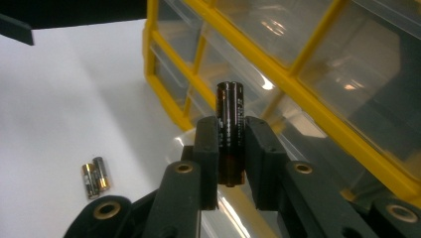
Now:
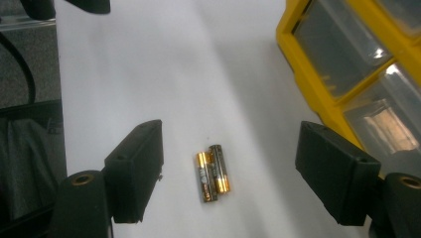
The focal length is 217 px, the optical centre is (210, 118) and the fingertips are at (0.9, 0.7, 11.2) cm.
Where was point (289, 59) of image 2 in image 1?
[155, 92]
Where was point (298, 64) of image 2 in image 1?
[160, 94]
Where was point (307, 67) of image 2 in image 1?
[166, 96]
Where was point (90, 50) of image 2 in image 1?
out of view
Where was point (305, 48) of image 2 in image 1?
[163, 83]
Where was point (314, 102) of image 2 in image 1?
[173, 117]
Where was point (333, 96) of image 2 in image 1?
[182, 111]
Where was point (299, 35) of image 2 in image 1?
[159, 75]
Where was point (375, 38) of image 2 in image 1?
[181, 73]
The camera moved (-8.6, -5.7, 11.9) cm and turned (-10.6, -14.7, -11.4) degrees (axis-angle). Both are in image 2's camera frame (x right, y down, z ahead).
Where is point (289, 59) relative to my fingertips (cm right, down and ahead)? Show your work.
In image 1: (155, 92)
Lens distortion: small
Without the rotation = (155, 92) rotated by (10.6, 14.7, 11.4) degrees = (221, 46)
Shift in x = 221 - 289 = -68 px
Pixels from centre = 221 - 210 = 11 px
Depth = (focal length * move right - pixels from centre * move ahead) / shift = (217 * (-8.6) - 11 * 11.9) / (-68) = (-1866.2 - 130.9) / (-68) = -1997.1 / (-68) = 29.4 cm
Right of the camera = (x - centre x) * depth / focal length = (289 - 210) * 29.4 / 217 = 10.7 cm
Down from the camera = (y - centre y) * depth / focal length = (59 - 118) * 29.4 / 217 = -8.0 cm
Offset = (right, down, depth) - fingertips = (10.7, -8.0, 29.4) - (0.9, 0.7, 11.2) = (9.8, -8.7, 18.2) cm
Between the fingers? no
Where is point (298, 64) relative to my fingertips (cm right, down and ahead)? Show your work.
In image 1: (160, 94)
Lens distortion: small
Without the rotation = (160, 94) rotated by (10.6, 14.7, 11.4) degrees = (225, 49)
Shift in x = 225 - 298 = -73 px
Pixels from centre = 225 - 210 = 15 px
Depth = (focal length * move right - pixels from centre * move ahead) / shift = (217 * (-8.6) - 15 * 11.9) / (-73) = (-1866.2 - 178.5) / (-73) = -2044.7 / (-73) = 28.0 cm
Right of the camera = (x - centre x) * depth / focal length = (298 - 210) * 28.0 / 217 = 11.4 cm
Down from the camera = (y - centre y) * depth / focal length = (64 - 118) * 28.0 / 217 = -7.0 cm
Offset = (right, down, depth) - fingertips = (11.4, -7.0, 28.0) - (0.9, 0.7, 11.2) = (10.5, -7.7, 16.8) cm
Between the fingers? no
